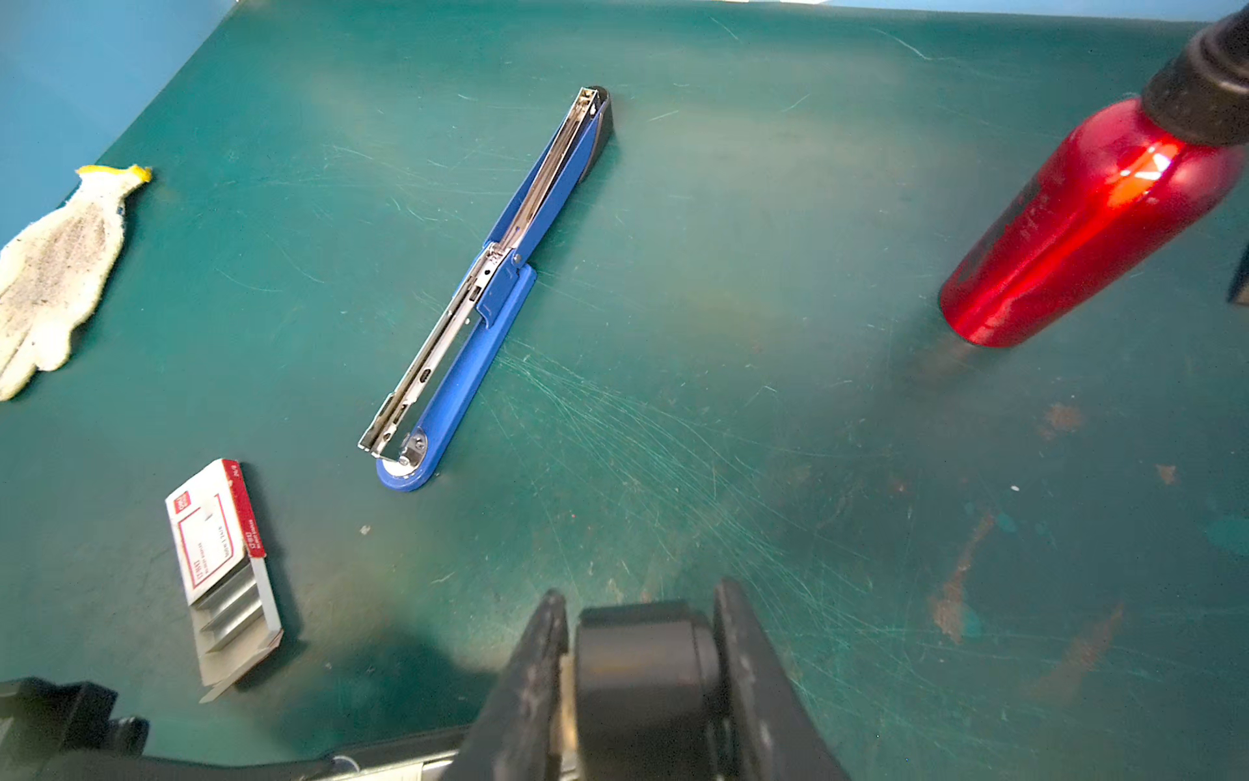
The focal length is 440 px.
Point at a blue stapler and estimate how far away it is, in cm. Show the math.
Position in the image: (501, 278)
Opposite edges: (382, 480), (610, 106)
Size in pixels = √((610 - 382)² + (480 - 106)²) = 438 px
True size ≈ 28.0 cm
Depth = focal length · true size / size in pixels = 440 · 28.0 / 438 = 28.1 cm
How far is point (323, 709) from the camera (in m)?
0.223
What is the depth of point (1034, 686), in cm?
17.8
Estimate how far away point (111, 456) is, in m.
0.308
